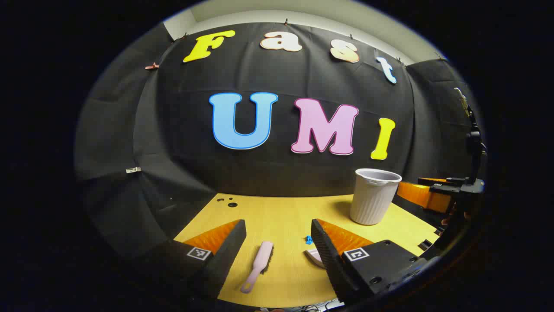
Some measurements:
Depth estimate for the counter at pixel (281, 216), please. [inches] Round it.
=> 23 inches
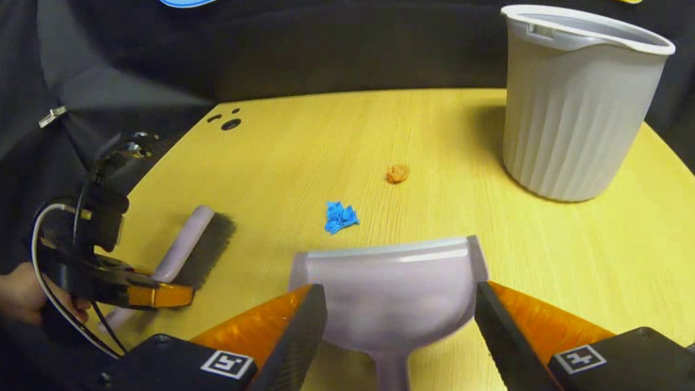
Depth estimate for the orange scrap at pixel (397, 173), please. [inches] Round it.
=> 16 inches
